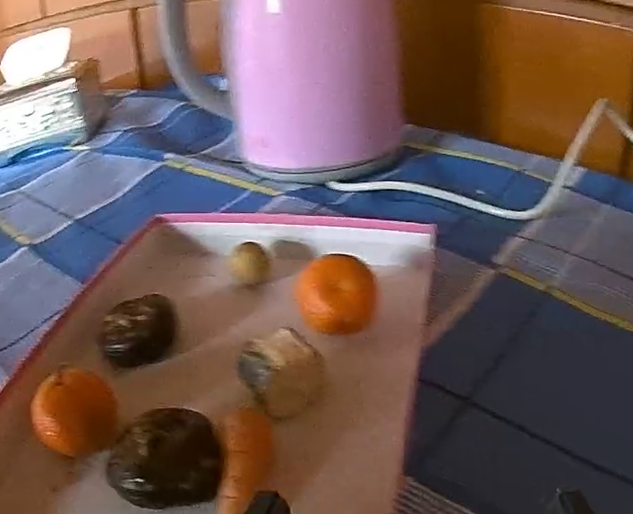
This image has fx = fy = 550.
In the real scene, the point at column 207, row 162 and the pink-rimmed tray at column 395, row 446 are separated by 37.2 centimeters, point to point.
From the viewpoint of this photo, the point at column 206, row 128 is 62.8 centimeters away.
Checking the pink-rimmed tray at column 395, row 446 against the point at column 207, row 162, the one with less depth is the pink-rimmed tray at column 395, row 446.
